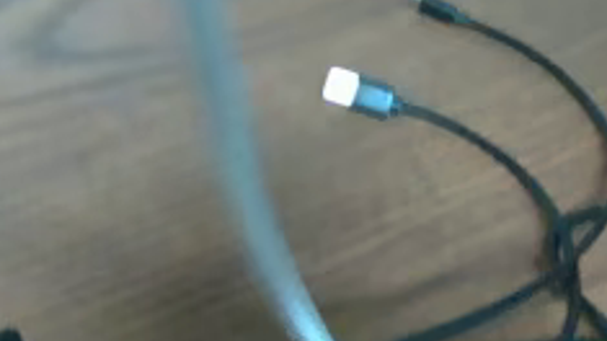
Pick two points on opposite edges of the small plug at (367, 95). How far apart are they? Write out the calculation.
True size ≈ 3.7 cm
Edge pixels: (325, 81), (399, 106)
Size in pixels = √((399 − 325)² + (106 − 81)²) = 78 px
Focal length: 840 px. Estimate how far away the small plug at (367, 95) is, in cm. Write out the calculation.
Depth = focal length × true size ÷ size in pixels = 840 × 3.7 ÷ 78 = 39.8 cm
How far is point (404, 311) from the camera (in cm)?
31.8
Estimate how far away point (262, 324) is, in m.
0.311
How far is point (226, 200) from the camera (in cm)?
34.5
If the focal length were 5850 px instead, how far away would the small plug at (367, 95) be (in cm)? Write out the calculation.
Depth = focal length × true size ÷ size in pixels = 5850 × 3.7 ÷ 78 = 277.5 cm
